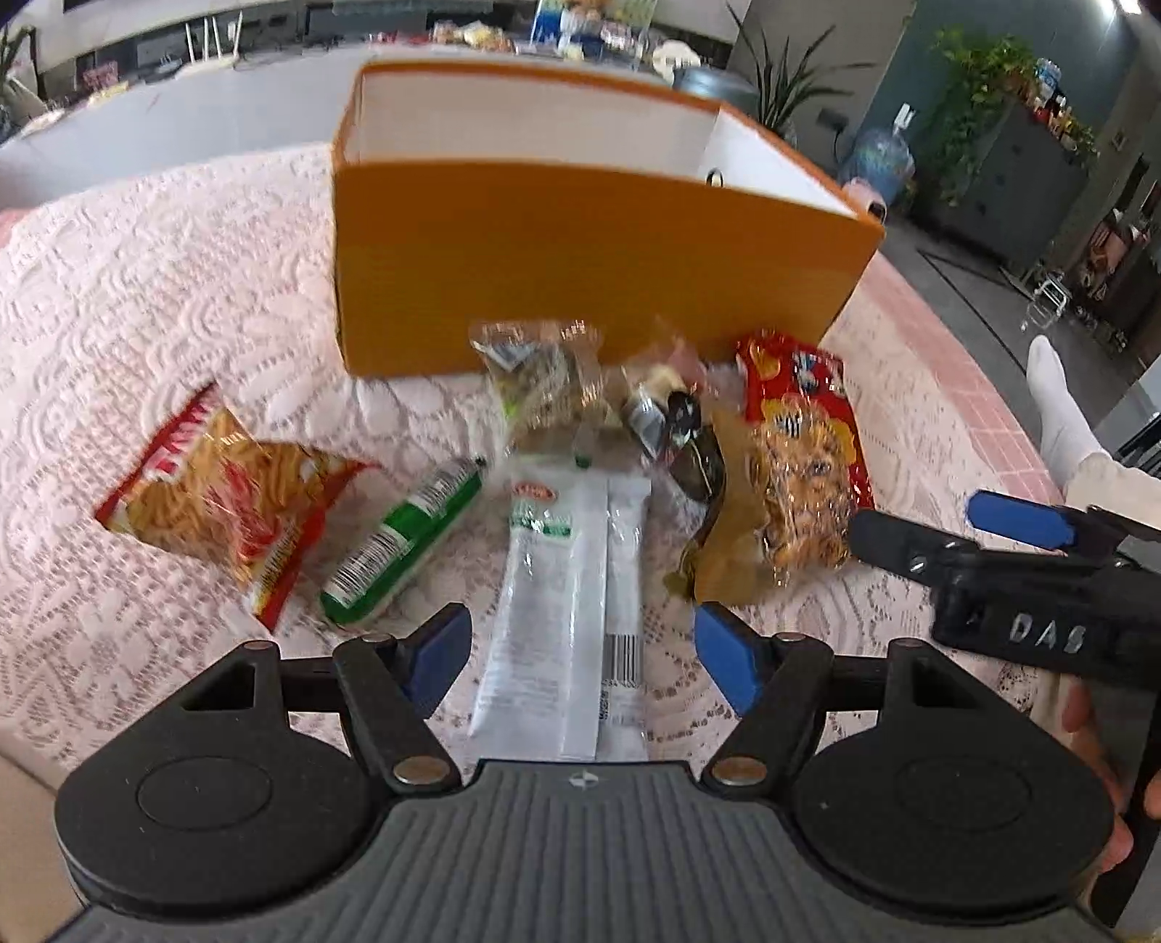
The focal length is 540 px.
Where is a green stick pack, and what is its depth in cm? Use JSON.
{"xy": [402, 541], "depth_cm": 18.7}
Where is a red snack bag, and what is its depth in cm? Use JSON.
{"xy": [784, 368], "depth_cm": 28.9}
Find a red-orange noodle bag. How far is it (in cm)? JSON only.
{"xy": [217, 501], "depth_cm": 14.8}
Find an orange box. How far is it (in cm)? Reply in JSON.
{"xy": [581, 269], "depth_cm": 23.4}
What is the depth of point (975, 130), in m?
1.619
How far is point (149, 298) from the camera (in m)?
0.253
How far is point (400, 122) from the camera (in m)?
0.308
